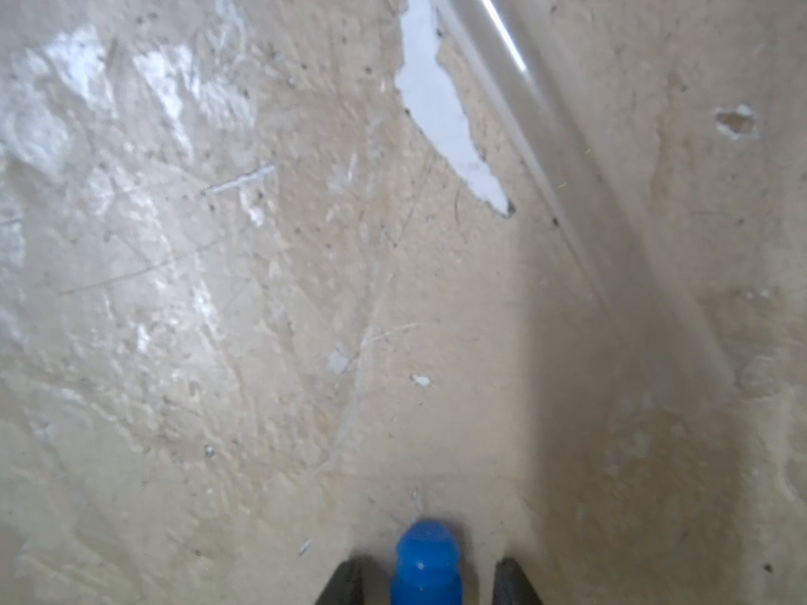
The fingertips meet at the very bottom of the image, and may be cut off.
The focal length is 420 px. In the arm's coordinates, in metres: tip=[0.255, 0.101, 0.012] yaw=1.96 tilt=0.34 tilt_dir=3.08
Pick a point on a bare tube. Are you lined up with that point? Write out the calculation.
Bare tube: pixel (490, 10)
Where the gripper would land: (430, 584)
Gap right in the image: about 0.011 m
Gap up in the image: about 0.111 m
Image right, in the arm's axes = (cos(yaw), sin(yaw)) = (cos(1.96), sin(1.96)) = (-0.379, 0.925)
Image up, in the arm's axes = (-sin(yaw), cos(yaw)) = (-0.925, -0.379)
Move = gap right * image right + gap up * image up = 0.011 * (-0.379, 0.925) + 0.111 * (-0.925, -0.379) = (-0.107, -0.032) m
Target = tip + move = (0.255, 0.101) + (-0.107, -0.032) = (0.148, 0.069) m
Distance to move = sqrt((-0.107)^2 + (-0.032)^2) = 0.112 m
Lined up (within 0.02 m)? 0.112 >= 0.02, so no
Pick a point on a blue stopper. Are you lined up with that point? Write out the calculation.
Blue stopper: pixel (427, 587)
Where the gripper would land: (430, 584)
Gap right in the image: about -0.002 m
Gap up in the image: about 0.006 m
Image right, in the arm's axes = (cos(yaw), sin(yaw)) = (cos(1.96), sin(1.96)) = (-0.379, 0.925)
Image up, in the arm's axes = (-sin(yaw), cos(yaw)) = (-0.925, -0.379)
Move = gap right * image right + gap up * image up = -0.002 * (-0.379, 0.925) + 0.006 * (-0.925, -0.379) = (-0.005, -0.004) m
Target = tip + move = (0.255, 0.101) + (-0.005, -0.004) = (0.250, 0.097) m
Distance to move = sqrt((-0.005)^2 + (-0.004)^2) = 0.006 m
Lined up (within 0.02 m)? 0.006 < 0.02, so yes
